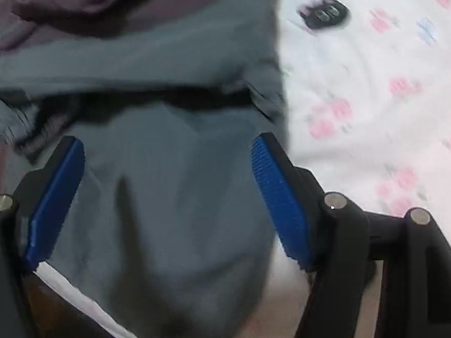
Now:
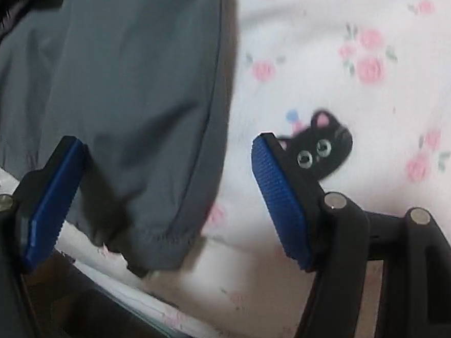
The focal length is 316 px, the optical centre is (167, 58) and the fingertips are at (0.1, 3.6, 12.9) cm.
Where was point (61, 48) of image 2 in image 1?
[112, 172]
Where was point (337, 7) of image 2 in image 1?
[380, 149]
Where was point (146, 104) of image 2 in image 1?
[204, 249]
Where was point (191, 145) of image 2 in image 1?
[241, 279]
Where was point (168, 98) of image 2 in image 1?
[226, 250]
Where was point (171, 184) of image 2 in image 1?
[219, 306]
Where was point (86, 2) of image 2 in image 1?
[139, 133]
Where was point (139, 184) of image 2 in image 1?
[191, 305]
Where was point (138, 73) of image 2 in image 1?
[196, 219]
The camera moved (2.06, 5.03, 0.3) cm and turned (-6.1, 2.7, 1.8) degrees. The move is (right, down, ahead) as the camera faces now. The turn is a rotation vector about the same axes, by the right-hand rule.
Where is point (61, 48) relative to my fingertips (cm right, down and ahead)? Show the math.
In image 1: (112, 172)
Lens distortion: too large to triangulate
Estimated depth ≈ 16.0 cm
Right of the camera ≈ -5.6 cm
Down from the camera ≈ -0.5 cm
Offset = (right, down, depth) − fingertips = (-5.6, -0.5, 16.0) − (0.1, 3.6, 12.9) = (-5.7, -4.1, 3.1) cm
Between the fingers? no
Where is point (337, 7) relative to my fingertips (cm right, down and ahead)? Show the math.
In image 1: (380, 149)
Lens distortion: too large to triangulate
Estimated depth ≈ 13.0 cm
Right of the camera ≈ 7.9 cm
Down from the camera ≈ -2.3 cm
Offset = (right, down, depth) − fingertips = (7.9, -2.3, 13.0) − (0.1, 3.6, 12.9) = (7.8, -5.9, 0.1) cm
Between the fingers? no
